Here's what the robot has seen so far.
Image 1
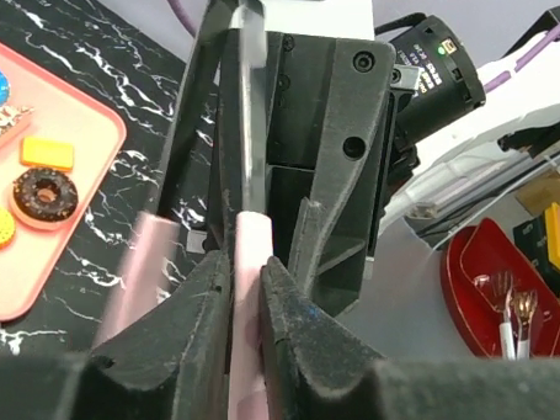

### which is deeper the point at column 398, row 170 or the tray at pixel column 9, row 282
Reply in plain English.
Of the two, the point at column 398, row 170 and the tray at pixel column 9, row 282, the farther is the tray at pixel column 9, row 282.

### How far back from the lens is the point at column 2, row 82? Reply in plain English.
From the lens, the point at column 2, row 82 is about 57.5 cm away.

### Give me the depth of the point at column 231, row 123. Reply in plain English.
The depth of the point at column 231, row 123 is 18.1 cm.

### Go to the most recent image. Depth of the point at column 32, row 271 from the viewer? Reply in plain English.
The picture puts the point at column 32, row 271 at a depth of 52.1 cm.

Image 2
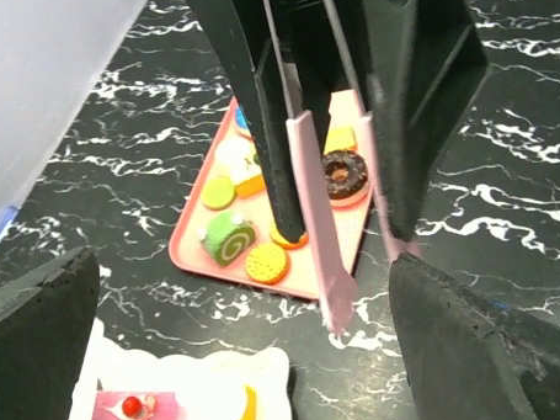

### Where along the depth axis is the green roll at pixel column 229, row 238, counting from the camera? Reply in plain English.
Seen from the camera, the green roll at pixel column 229, row 238 lies at a depth of 58.5 cm.

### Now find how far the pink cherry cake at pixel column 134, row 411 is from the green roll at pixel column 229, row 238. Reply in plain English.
The green roll at pixel column 229, row 238 and the pink cherry cake at pixel column 134, row 411 are 25.2 cm apart.

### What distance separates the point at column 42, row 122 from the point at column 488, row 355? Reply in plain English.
Straight-line distance, the point at column 42, row 122 to the point at column 488, row 355: 81.2 cm.

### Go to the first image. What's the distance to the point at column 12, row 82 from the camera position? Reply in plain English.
Along the camera's viewing axis, the point at column 12, row 82 is 61.5 cm out.

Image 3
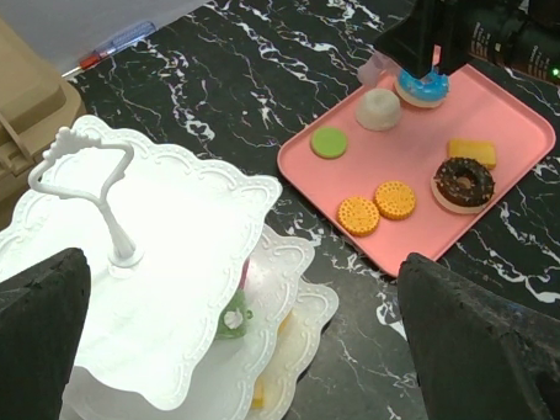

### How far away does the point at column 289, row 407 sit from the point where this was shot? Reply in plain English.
Measured from the camera, the point at column 289, row 407 is 50.0 cm away.

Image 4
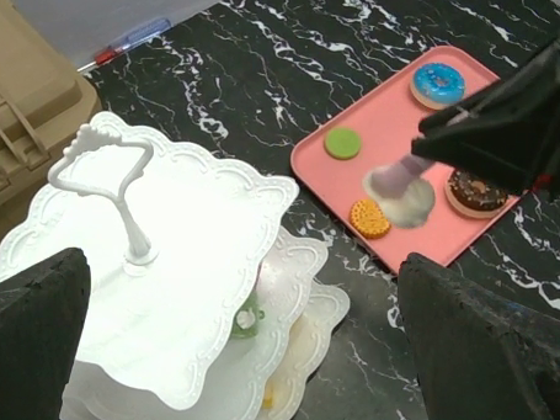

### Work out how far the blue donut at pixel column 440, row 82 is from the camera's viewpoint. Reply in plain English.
From the lens, the blue donut at pixel column 440, row 82 is about 68.7 cm away.

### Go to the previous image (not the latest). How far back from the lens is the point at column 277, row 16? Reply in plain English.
The point at column 277, row 16 has a depth from the camera of 76.9 cm.

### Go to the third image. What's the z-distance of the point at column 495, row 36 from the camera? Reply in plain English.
The point at column 495, row 36 sits 47.4 cm from the camera.

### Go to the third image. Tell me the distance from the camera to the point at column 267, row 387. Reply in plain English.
From the lens, the point at column 267, row 387 is about 51.3 cm away.

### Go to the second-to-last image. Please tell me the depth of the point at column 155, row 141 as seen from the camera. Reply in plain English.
Looking through the camera, the point at column 155, row 141 is about 65.7 cm away.

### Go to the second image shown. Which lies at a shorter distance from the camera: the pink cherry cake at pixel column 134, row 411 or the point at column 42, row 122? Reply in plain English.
Of the two, the pink cherry cake at pixel column 134, row 411 and the point at column 42, row 122, the one nearest the camera is the pink cherry cake at pixel column 134, row 411.

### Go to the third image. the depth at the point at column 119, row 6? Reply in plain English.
The camera sees the point at column 119, row 6 at a depth of 70.4 cm.

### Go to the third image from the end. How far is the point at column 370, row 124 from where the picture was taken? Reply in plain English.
From the lens, the point at column 370, row 124 is about 17.7 cm away.

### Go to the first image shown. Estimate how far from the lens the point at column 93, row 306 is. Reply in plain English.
In camera coordinates, the point at column 93, row 306 has a depth of 54.6 cm.

